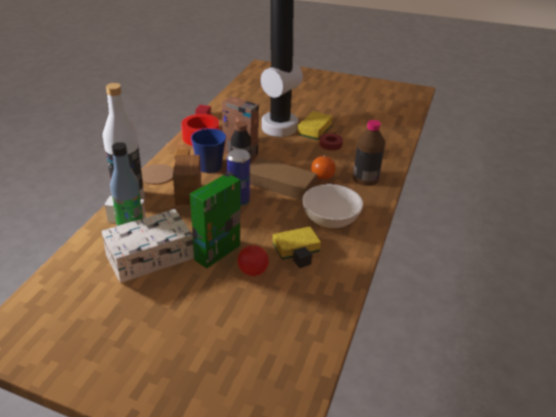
**Question:** Quick one: depth of the bowl near [332, 205]?
(A) 1.37 m (B) 3.68 m (C) 2.24 m
**Answer:** (A) 1.37 m

**Question:** Let me know the depth of the box near [148, 244].
(A) 1.67 m (B) 1.14 m (C) 2.46 m (D) 3.61 m
**Answer:** (B) 1.14 m

**Question:** Compared with the point at [173, 248], is the bottle near [369, 155] closer to the camera?
(A) No (B) Yes
**Answer:** (A) No

**Question:** In this picture, how far from the camera is the point at [199, 215]?
(A) 0.70 m (B) 1.11 m
**Answer:** (B) 1.11 m

**Question:** the point at [471, 413] or the point at [285, 179] nearer to camera
(A) the point at [285, 179] (B) the point at [471, 413]
**Answer:** (A) the point at [285, 179]

**Question:** Any idea how far the bowl near [332, 205] is from the box near [148, 244]?
(A) 0.69 m (B) 0.46 m (C) 1.05 m (D) 1.58 m
**Answer:** (B) 0.46 m

**Question:** What is the true 3D distance from the point at [471, 413] to the bottle near [369, 155]?
(A) 1.64 m (B) 3.53 m (C) 1.12 m (D) 2.41 m
**Answer:** (C) 1.12 m

